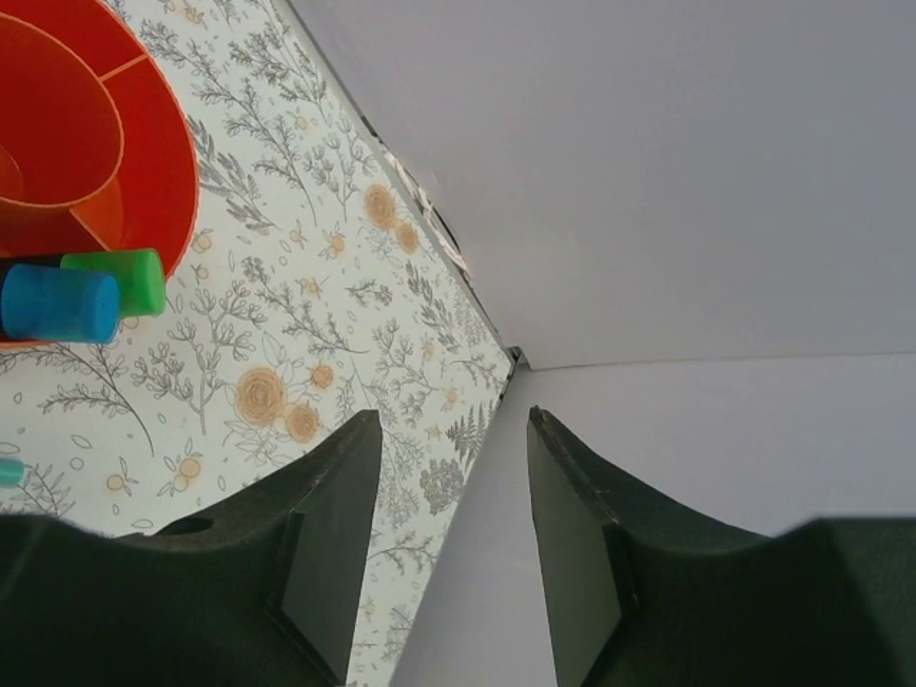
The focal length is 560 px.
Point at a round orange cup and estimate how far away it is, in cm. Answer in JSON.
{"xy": [62, 132], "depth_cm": 21.6}
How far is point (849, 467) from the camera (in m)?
0.458
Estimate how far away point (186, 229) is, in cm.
25.0
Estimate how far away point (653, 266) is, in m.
0.533
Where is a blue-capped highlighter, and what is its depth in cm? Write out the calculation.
Location: (49, 304)
Edges: (57, 339), (61, 269)
Size in the image = √((61 - 57)² + (339 - 269)²) = 70 px
Physical size ≈ 2.5 cm
Depth = focal length × physical size / size in the image = 560 × 2.5 / 70 = 20.0 cm
